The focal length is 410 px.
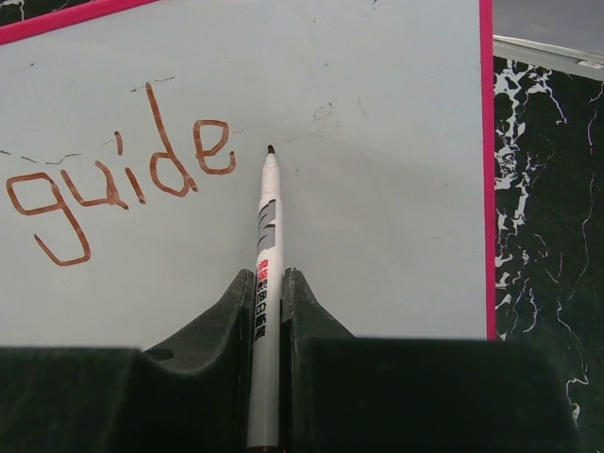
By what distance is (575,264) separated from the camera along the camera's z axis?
368 mm

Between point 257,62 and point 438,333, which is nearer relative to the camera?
point 257,62

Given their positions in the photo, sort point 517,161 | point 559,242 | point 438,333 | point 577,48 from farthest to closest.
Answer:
point 577,48 > point 517,161 > point 559,242 > point 438,333

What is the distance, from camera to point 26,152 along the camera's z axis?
17.7 cm

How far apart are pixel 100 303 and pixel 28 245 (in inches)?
1.79

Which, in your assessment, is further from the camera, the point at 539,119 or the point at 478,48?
the point at 539,119

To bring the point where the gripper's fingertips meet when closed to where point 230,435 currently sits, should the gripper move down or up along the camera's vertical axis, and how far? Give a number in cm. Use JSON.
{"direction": "down", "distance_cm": 1.8}

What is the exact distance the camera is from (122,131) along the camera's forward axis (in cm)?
17.9

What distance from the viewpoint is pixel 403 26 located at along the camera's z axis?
7.01 inches

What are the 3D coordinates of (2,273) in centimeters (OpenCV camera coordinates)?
(-15.0, 2.3, 19.9)

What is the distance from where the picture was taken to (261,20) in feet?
0.55

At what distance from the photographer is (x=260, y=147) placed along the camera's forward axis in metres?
0.19

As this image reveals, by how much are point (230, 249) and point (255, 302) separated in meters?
0.09

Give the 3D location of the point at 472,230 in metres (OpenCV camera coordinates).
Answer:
(0.096, 0.002, 0.233)

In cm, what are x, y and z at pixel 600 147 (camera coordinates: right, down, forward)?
(29.2, -7.7, 40.4)

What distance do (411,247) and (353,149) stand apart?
69 millimetres

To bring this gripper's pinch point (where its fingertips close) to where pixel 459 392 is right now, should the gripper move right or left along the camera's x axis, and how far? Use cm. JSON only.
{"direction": "right", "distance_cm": 2.4}

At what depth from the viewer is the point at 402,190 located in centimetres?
21.3

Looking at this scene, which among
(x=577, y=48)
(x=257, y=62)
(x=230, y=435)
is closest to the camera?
(x=230, y=435)

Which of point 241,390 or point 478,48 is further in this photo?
point 478,48

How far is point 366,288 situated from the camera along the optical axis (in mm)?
238

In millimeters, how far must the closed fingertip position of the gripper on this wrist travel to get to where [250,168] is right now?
67

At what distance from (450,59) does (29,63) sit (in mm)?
180

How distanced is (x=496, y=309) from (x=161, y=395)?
1.204 feet

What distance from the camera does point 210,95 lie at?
17.8cm

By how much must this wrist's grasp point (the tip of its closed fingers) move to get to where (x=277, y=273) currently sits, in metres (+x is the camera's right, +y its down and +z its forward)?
(0.003, -0.004, -0.013)

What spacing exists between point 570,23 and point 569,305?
306 millimetres
